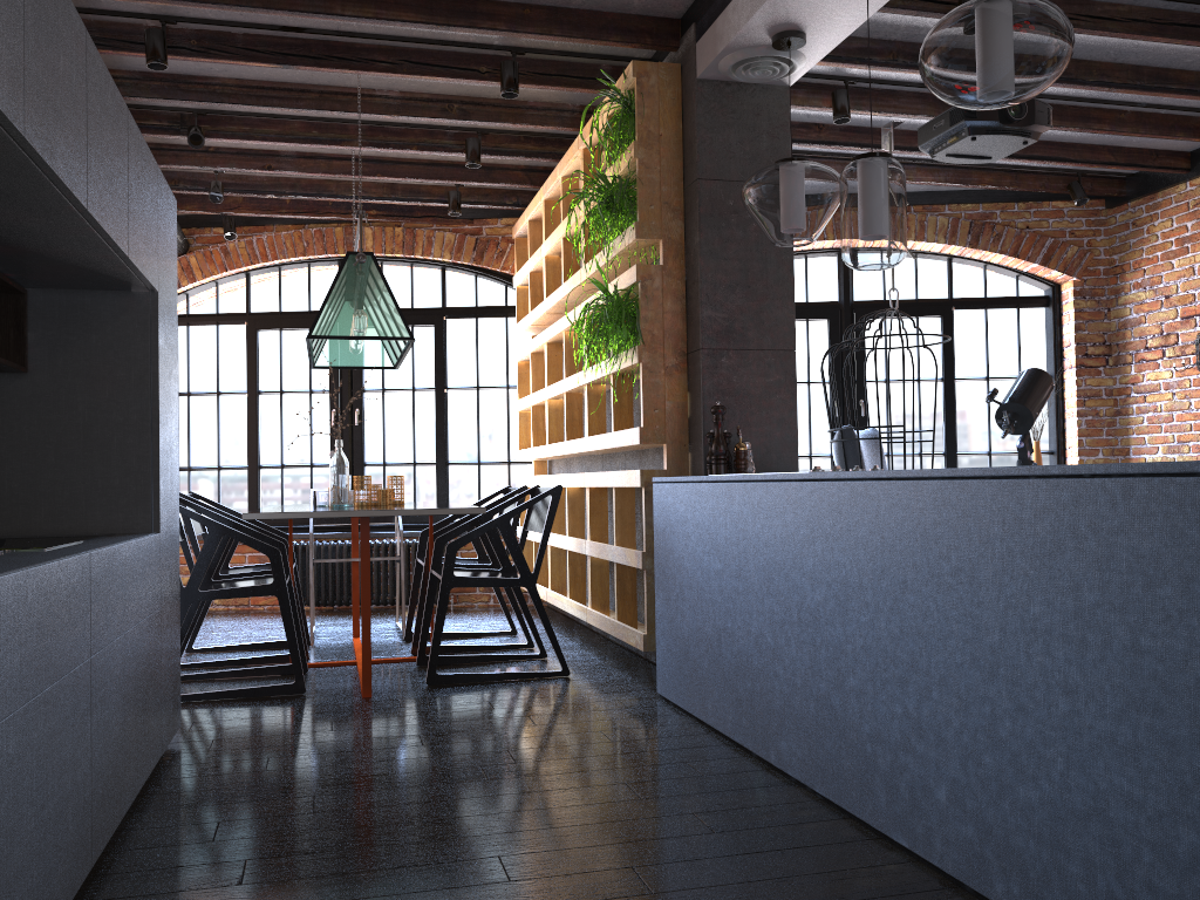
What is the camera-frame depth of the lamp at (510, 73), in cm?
454.2
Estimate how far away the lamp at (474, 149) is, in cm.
555.8
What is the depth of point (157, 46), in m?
4.122
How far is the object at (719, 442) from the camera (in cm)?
393.1
